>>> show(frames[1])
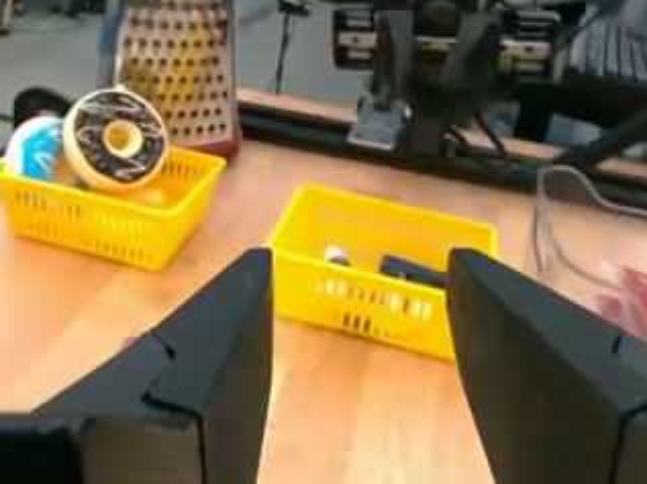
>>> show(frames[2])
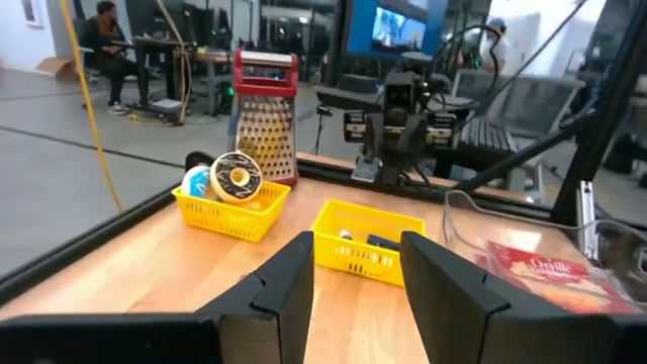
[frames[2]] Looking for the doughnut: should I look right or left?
Left.
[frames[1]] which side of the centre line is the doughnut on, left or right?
Left.
